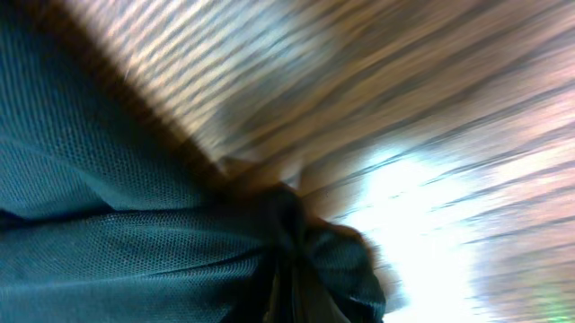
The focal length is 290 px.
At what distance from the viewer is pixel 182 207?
88 millimetres

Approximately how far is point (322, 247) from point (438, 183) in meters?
0.040

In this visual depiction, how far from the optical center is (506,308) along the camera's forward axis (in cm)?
10.6

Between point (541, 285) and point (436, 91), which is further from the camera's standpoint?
point (541, 285)

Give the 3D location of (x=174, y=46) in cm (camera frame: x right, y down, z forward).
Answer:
(-2.8, -2.9, 7.3)

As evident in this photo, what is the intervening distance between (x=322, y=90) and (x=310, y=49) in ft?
0.034

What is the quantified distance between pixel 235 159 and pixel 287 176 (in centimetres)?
1.6

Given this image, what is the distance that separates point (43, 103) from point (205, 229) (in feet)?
0.170

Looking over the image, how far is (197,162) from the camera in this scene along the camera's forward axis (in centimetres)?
9.2

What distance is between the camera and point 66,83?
73 millimetres

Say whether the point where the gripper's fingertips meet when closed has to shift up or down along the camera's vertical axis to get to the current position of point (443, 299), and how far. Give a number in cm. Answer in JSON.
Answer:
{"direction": "down", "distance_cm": 1.7}

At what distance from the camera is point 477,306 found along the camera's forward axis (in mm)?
108

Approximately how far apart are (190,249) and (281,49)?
6.4cm

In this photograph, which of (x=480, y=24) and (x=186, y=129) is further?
(x=186, y=129)

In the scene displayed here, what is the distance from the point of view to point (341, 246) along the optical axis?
0.312ft

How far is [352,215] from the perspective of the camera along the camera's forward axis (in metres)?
0.094

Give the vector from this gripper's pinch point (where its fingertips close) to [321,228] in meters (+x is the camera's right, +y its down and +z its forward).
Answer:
(0.012, -0.013, 0.001)

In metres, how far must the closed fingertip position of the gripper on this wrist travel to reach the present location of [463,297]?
0.069

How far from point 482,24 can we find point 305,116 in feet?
0.142

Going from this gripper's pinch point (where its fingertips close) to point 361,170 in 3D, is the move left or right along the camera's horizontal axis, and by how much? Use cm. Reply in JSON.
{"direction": "right", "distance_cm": 2.2}

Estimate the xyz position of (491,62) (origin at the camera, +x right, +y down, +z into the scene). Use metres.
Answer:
(0.046, -0.022, 0.064)

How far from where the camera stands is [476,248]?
0.305 ft

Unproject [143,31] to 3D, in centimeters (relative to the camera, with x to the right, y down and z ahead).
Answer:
(-3.5, -3.2, 7.2)

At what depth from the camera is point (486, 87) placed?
67 millimetres
